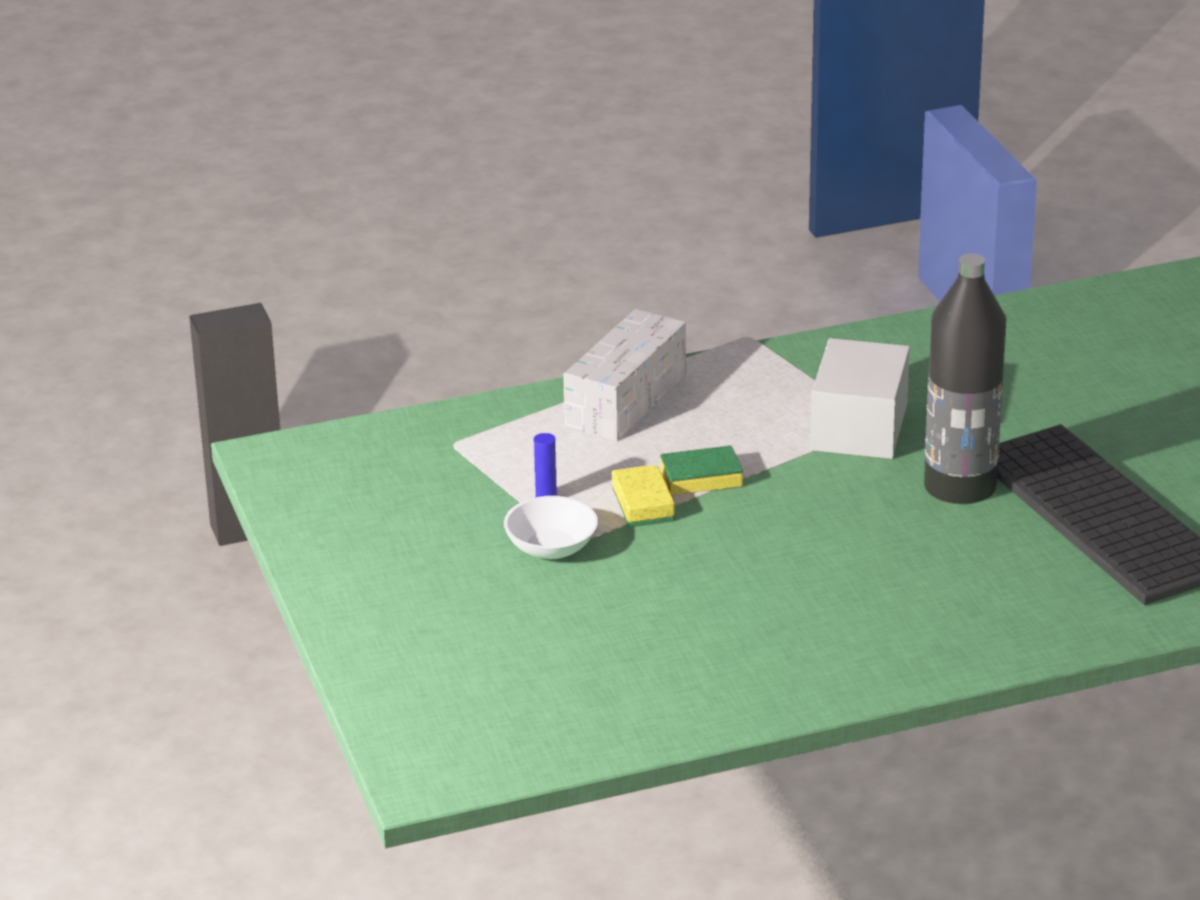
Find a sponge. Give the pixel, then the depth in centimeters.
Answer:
(701,469), 377.5 centimeters

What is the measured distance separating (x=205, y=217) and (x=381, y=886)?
2133 millimetres

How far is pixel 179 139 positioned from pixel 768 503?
3128mm

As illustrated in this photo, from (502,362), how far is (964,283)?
7.401 ft

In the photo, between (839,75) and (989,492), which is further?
(839,75)

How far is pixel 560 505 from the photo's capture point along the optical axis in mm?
3711

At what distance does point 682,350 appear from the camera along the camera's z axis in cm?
398.2

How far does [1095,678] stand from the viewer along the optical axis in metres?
3.474

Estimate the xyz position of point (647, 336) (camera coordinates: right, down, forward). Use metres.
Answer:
(0.060, -0.143, 3.940)

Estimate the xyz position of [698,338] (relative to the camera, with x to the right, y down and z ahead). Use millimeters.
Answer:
(185, -209, 5857)

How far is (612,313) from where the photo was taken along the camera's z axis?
5942mm

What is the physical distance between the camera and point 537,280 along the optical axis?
605.6 cm

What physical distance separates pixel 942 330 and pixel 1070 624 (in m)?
0.377

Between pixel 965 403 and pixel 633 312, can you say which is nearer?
pixel 965 403

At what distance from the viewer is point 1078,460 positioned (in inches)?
149.42

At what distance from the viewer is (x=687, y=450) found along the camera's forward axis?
12.507 ft

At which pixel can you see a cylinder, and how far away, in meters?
[545,465], 3.731 meters

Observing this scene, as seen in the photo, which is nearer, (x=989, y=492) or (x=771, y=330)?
(x=989, y=492)

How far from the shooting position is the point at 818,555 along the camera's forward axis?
366.2 cm
